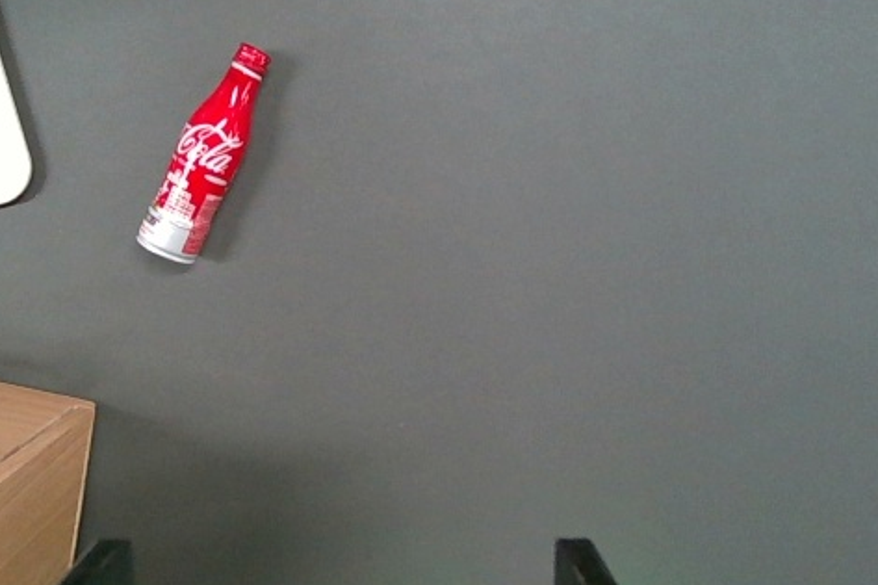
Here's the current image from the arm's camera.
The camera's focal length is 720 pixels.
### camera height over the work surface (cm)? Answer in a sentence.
The camera is at 64.9 cm.

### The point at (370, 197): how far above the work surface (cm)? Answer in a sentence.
Its height is 0.0 cm.

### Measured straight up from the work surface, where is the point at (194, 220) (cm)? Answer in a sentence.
It's 5.4 cm up.

